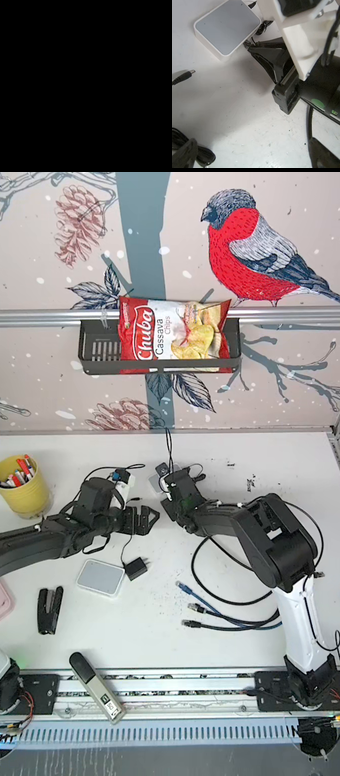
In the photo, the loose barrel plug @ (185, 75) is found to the left of the gripper.
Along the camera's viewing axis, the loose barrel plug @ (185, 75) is 15.6 cm out.
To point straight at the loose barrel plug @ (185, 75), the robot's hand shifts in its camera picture up.
